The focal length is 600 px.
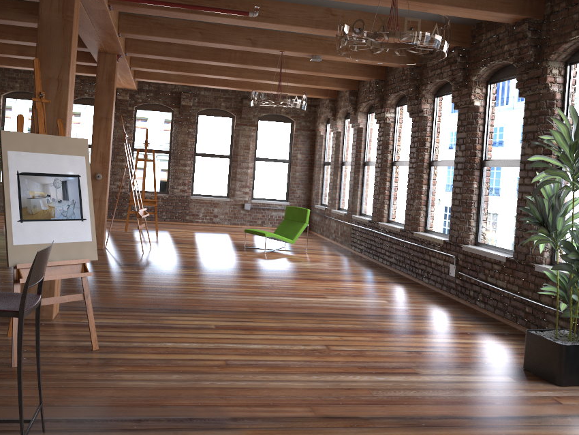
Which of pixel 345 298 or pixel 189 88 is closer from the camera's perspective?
pixel 345 298

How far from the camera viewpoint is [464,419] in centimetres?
376

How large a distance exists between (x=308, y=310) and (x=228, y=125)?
9.13 m

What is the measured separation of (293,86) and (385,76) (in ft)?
10.2

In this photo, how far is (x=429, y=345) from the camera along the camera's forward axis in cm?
537

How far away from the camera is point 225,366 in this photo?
4385 mm

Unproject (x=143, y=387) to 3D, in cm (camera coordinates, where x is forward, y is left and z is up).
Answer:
(386, 92, -107)

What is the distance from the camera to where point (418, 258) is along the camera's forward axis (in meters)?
8.70

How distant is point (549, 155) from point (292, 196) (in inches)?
371

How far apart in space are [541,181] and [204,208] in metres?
10.7

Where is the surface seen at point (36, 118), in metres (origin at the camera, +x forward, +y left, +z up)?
(5.06, 2.15, 0.84)

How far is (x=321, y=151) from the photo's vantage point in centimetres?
1458

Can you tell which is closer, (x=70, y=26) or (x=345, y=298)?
(x=70, y=26)

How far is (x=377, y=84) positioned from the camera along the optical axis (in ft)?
33.6

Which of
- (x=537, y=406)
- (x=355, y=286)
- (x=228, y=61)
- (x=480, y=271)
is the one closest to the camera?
(x=537, y=406)

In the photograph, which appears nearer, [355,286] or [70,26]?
[70,26]

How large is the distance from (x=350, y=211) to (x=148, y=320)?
696 cm

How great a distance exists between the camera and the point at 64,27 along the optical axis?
504cm

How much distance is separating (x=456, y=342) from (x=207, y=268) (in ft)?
13.0

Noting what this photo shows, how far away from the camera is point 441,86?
8540 millimetres

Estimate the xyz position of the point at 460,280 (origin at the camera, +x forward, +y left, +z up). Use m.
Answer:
(7.48, -2.09, -0.76)

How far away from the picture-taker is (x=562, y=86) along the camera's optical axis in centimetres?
591

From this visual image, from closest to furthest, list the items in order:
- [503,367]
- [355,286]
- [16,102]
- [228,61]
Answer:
[503,367] → [355,286] → [228,61] → [16,102]
